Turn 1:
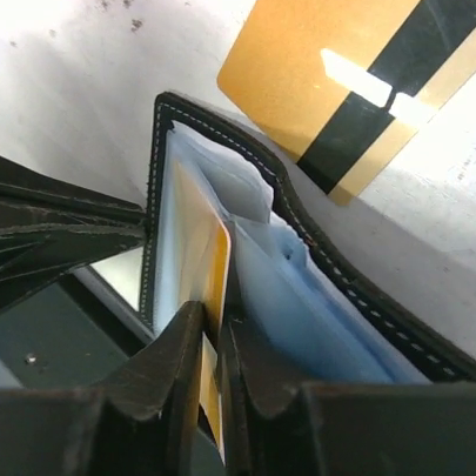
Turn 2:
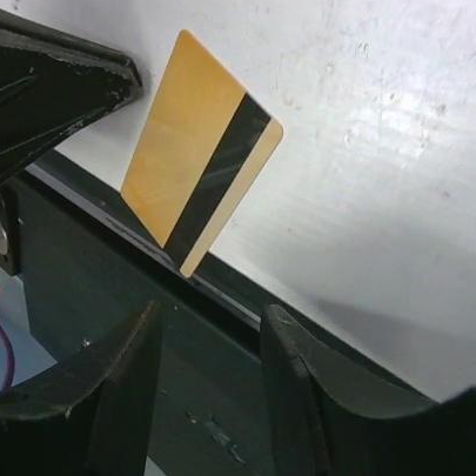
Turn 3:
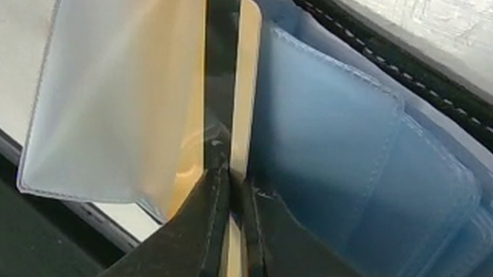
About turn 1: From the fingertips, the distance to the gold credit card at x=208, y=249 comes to 20 mm.
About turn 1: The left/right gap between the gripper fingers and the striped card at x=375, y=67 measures 40 mm right.
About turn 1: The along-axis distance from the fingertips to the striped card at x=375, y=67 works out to 22 mm.
